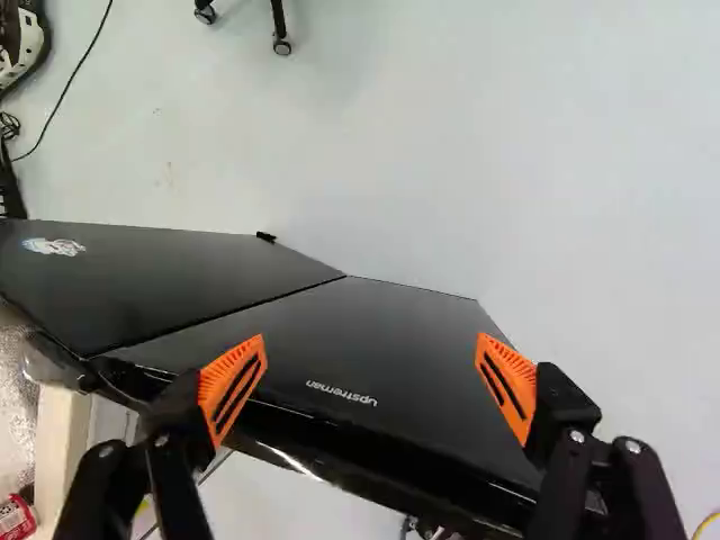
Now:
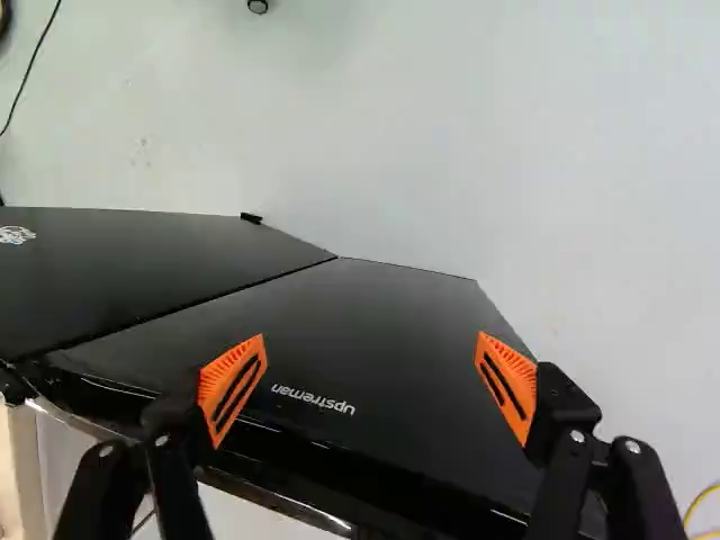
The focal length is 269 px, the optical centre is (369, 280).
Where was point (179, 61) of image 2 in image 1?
[206, 94]
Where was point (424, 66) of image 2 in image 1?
[429, 105]
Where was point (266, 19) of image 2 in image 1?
[287, 61]
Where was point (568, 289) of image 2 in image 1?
[566, 310]
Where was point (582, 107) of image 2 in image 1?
[574, 143]
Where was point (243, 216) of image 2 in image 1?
[259, 235]
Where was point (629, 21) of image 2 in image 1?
[617, 66]
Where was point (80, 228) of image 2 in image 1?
[119, 244]
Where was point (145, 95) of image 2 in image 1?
[172, 123]
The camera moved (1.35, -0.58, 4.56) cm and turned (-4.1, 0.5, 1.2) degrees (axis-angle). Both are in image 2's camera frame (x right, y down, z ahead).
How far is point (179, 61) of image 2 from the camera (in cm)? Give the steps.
Match in image 1: (206, 94)
Lens distortion: too large to triangulate
Estimated depth ≈ 96.9 cm
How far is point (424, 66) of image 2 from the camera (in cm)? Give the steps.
Match in image 1: (429, 105)
Lens distortion: small
Corrected for the turn = (429, 105) rotated by (4.1, -0.5, -1.2) degrees = (426, 75)
Disparity in y = 75 − 66 = 9 px, too small to triangulate
Estimated depth ≈ 79.3 cm
